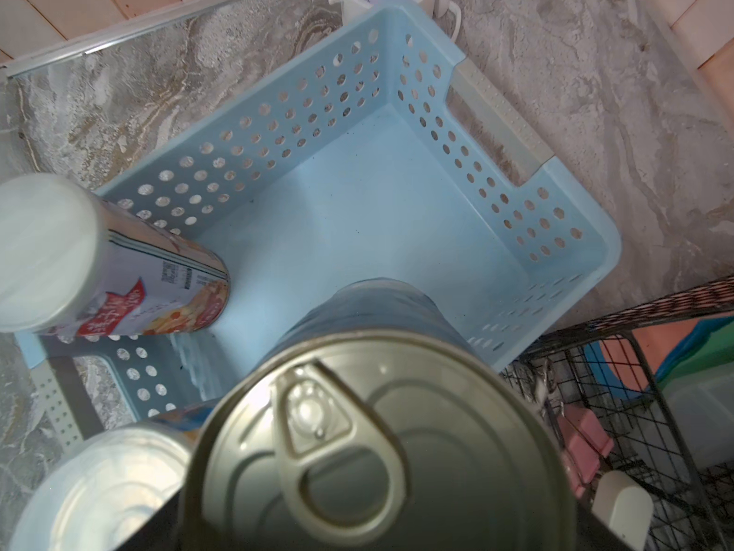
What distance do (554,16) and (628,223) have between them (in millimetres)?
206

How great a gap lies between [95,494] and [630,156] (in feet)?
1.292

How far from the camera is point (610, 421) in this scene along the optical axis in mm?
221

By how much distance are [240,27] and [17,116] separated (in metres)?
0.224

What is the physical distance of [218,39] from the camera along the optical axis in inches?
12.21

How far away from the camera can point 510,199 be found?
221 mm

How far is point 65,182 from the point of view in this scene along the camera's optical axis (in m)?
0.145

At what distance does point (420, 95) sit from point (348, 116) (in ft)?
0.211

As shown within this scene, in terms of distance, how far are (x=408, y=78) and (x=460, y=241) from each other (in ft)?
0.419

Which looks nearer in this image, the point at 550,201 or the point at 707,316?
the point at 707,316

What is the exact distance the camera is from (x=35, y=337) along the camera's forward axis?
0.173 m

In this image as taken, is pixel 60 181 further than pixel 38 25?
No

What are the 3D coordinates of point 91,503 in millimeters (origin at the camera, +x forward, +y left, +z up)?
(95, 81, -63)

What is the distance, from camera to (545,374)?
22.4 centimetres

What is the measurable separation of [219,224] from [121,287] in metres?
0.122

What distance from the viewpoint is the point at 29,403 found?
9.83 inches

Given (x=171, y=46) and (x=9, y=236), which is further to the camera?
(x=171, y=46)

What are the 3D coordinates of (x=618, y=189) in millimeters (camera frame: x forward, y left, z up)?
(264, -219, 69)

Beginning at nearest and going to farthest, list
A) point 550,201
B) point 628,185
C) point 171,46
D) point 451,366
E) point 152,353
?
point 451,366 < point 550,201 < point 152,353 < point 628,185 < point 171,46

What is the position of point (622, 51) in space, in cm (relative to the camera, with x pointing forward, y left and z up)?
(29.1, -24.6, 20.1)

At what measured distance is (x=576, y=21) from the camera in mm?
299

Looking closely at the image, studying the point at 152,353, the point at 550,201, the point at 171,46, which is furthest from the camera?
the point at 171,46

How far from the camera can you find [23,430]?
0.246m
